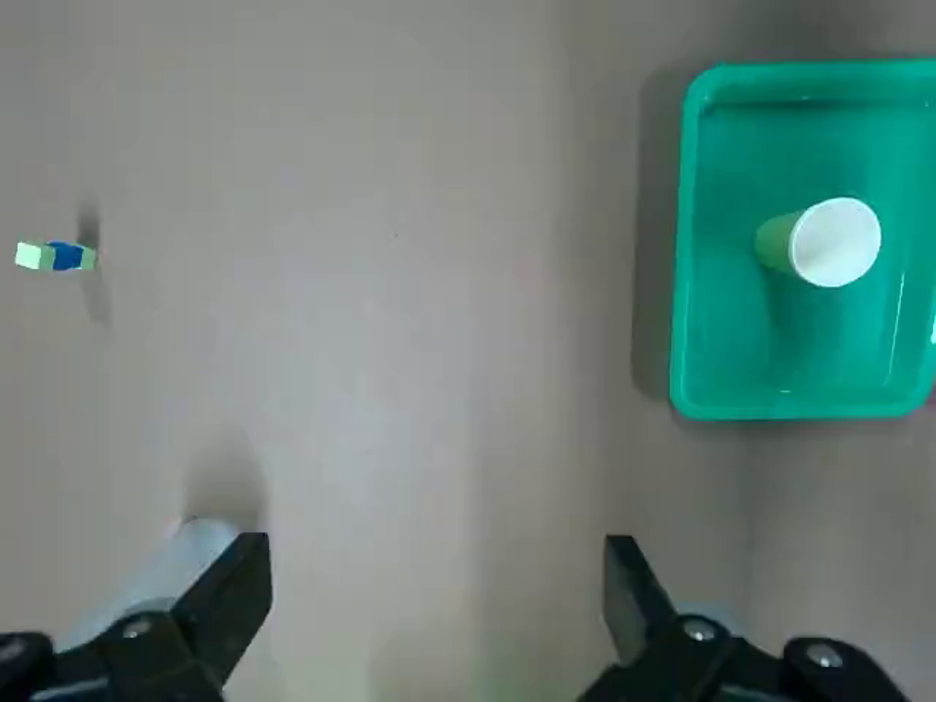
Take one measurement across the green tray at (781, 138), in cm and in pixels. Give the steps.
Physical size: about 33.6 cm
Opposite edges: (802, 63), (802, 417)
Size in the image = 417 - 63 = 354 px
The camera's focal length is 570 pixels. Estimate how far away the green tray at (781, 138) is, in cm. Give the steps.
Distance = focal length * physical size / size in the image = 570 * 33.6 / 354 = 54.1 cm
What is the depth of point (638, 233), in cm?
56.6
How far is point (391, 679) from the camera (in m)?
0.68
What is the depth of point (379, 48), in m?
0.54
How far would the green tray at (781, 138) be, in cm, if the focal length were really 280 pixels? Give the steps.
Distance = focal length * physical size / size in the image = 280 * 33.6 / 354 = 26.6 cm
